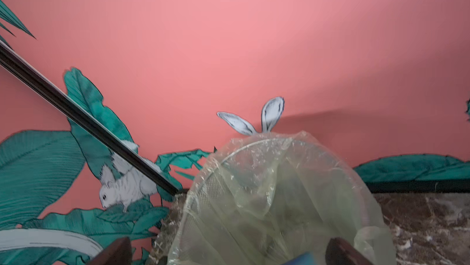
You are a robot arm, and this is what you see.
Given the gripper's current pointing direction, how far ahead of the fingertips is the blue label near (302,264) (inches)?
7.8in
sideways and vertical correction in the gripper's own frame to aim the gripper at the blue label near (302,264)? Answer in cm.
16.5cm right; 32.9cm down
